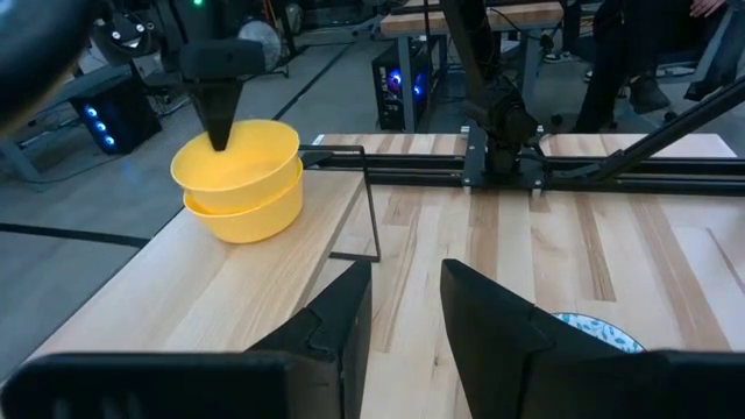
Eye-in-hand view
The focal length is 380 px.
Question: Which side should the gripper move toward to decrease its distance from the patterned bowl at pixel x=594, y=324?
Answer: right

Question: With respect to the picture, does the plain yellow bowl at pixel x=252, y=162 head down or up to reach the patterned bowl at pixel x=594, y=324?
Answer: down

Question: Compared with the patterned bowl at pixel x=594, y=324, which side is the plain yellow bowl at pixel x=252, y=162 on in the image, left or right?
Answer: left

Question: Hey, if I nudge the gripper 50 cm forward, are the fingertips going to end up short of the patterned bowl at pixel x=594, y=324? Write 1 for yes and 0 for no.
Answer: 0

